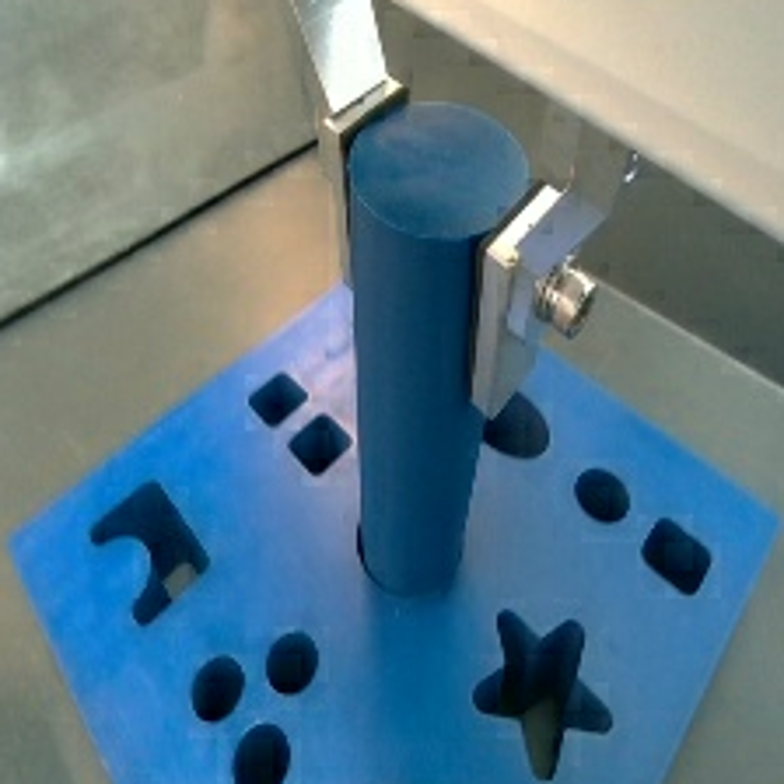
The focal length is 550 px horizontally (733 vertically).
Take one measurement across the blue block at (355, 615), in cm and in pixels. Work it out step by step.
Actual size ≈ 24.3 cm
Edge pixels: (78, 486), (671, 762)
Apparent size = √((671 − 78)² + (762 − 486)²) = 654 px
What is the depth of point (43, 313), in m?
0.390
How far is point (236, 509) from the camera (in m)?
0.228
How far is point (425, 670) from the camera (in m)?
0.190
